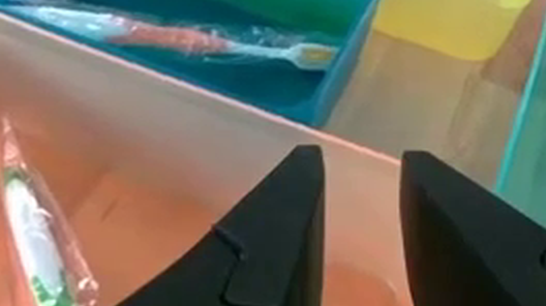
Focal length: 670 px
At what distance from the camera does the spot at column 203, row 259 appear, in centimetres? Estimated at 7.2 centimetres.
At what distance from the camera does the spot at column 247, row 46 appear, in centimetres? Estimated at 35.2 centimetres.
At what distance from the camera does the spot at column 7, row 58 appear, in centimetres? Estimated at 29.9 centimetres.
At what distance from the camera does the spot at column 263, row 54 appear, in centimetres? Estimated at 35.2 centimetres.
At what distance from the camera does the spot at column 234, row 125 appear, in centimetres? Estimated at 26.2 centimetres.
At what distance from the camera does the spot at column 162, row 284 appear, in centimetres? Estimated at 6.7 centimetres.
